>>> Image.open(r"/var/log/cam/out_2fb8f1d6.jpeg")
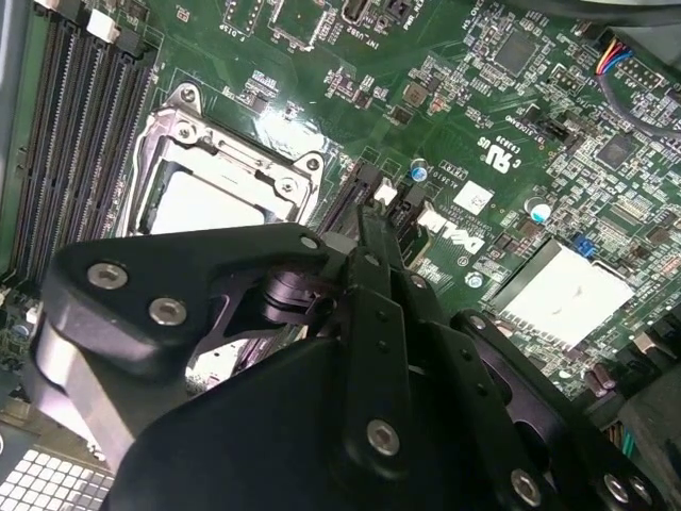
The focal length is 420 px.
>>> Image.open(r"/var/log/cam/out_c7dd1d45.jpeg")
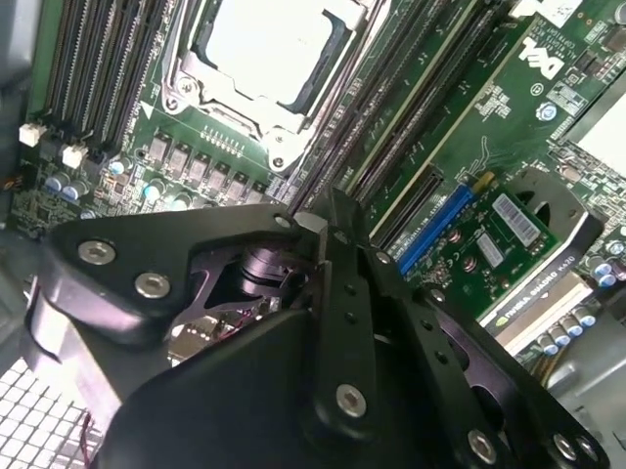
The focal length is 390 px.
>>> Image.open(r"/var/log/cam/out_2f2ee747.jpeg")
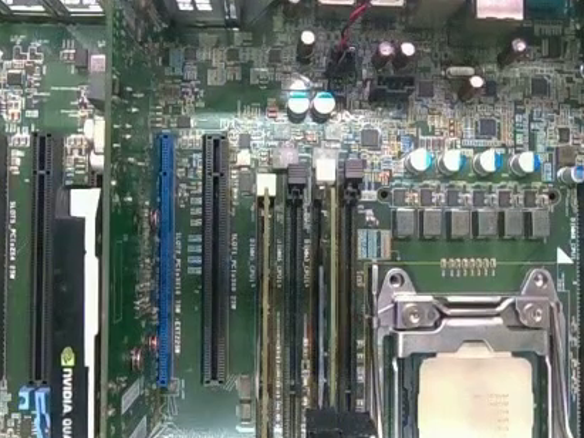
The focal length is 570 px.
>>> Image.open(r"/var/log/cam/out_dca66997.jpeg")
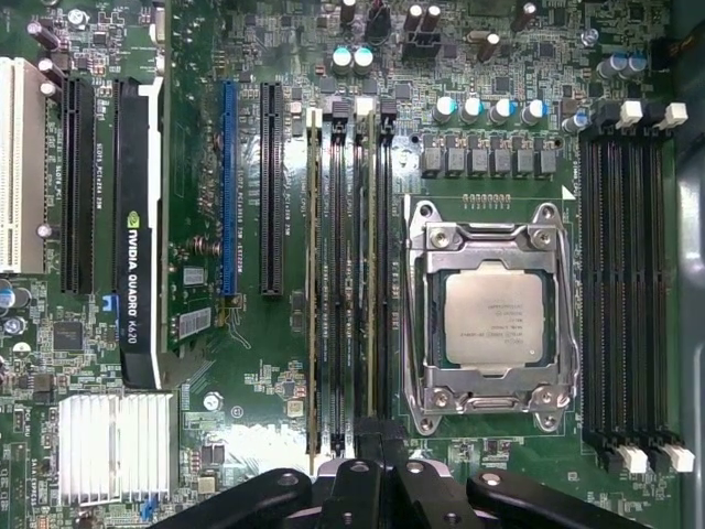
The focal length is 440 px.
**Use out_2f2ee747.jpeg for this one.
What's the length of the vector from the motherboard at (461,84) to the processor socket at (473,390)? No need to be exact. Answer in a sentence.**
Between the motherboard at (461,84) and the processor socket at (473,390), the distance is 0.12 m.

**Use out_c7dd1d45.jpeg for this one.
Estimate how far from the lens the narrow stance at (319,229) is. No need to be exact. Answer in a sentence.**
By my estimate, the narrow stance at (319,229) is 0.14 m from the camera.

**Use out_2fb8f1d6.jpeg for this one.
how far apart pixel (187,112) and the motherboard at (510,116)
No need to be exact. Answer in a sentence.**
The vector from pixel (187,112) to the motherboard at (510,116) has a length of 0.13 m.

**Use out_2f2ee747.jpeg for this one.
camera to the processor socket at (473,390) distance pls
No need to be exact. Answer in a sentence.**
Looking through the camera, the processor socket at (473,390) is about 0.21 m away.

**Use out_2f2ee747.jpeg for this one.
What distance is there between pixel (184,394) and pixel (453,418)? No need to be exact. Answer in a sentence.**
The estimated distance from pixel (453,418) to pixel (184,394) is 0.10 m.

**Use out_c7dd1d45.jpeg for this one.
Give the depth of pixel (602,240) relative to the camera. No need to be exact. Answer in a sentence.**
From where the picture was taken, pixel (602,240) is about 0.20 m away.

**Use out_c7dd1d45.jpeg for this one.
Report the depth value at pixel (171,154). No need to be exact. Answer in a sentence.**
The distance between the lens and pixel (171,154) is 0.19 m.

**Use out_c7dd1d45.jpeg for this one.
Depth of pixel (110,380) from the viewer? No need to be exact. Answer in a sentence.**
Seen from the camera, pixel (110,380) lies at a depth of 0.06 m.

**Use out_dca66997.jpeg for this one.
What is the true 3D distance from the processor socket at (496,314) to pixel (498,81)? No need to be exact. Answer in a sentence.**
distance from the processor socket at (496,314) to pixel (498,81) is roughly 0.11 m

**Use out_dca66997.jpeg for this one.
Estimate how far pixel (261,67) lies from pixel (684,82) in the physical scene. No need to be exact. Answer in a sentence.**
distance from pixel (684,82) to pixel (261,67) is roughly 0.19 m

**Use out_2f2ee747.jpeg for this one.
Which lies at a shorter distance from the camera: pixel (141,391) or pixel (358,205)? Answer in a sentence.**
Between pixel (141,391) and pixel (358,205), the one that comes first in depth is pixel (141,391).

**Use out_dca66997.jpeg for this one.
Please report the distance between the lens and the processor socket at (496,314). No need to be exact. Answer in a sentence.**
The distance between the lens and the processor socket at (496,314) is 0.19 m.

